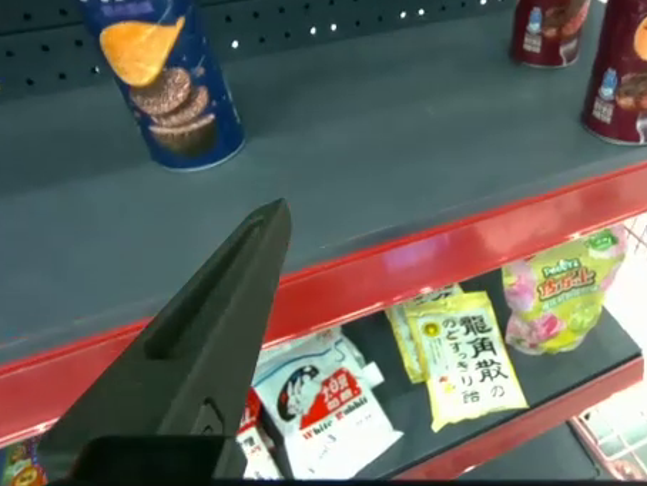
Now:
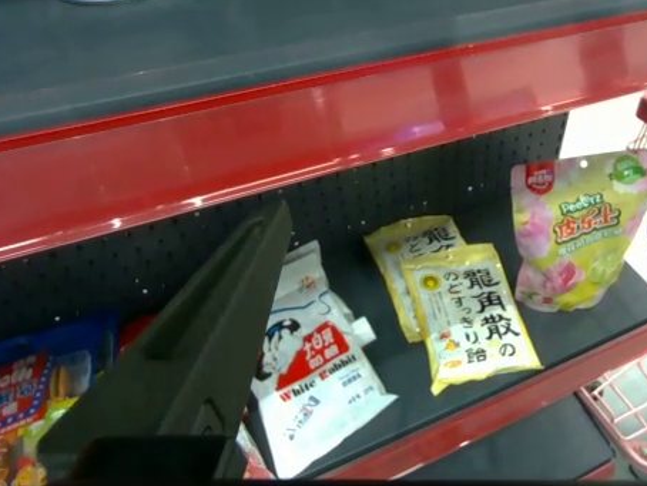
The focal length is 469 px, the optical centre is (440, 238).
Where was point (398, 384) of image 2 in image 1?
[403, 421]
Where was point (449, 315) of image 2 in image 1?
[447, 360]
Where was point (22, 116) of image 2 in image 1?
[163, 298]
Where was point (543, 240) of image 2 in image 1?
[528, 297]
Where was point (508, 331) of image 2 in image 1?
[498, 374]
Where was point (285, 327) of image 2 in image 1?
[306, 373]
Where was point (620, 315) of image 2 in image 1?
[598, 358]
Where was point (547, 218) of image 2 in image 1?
[532, 280]
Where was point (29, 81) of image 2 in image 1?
[157, 261]
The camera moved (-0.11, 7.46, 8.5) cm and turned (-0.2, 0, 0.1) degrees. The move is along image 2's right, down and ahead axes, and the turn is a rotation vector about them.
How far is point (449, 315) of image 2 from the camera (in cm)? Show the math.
In image 1: (447, 360)
Lens distortion: small
Without the rotation = (447, 360) rotated by (0.2, 0, -0.1) degrees = (447, 358)
Shift in y = 358 - 315 = 43 px
Pixels from centre = 358 - 238 = 120 px
Depth = (focal length · move down - pixels from centre · move ahead) / shift = (469 · 7.46 - 120 · 8.5) / 43 = (3498.74 - 1020) / 43 = 2478.74 / 43 = 57.6 cm
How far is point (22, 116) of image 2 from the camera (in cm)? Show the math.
In image 1: (163, 298)
Lens distortion: small
Without the rotation = (163, 298) rotated by (0.2, 0, -0.1) degrees = (163, 297)
Shift in y = 297 - 116 = 181 px
Pixels from centre = 297 - 238 = 59 px
Depth = (focal length · move down - pixels from centre · move ahead) / shift = (469 · 7.46 - 59 · 8.5) / 181 = (3498.74 - 501.5) / 181 = 2997.24 / 181 = 16.6 cm
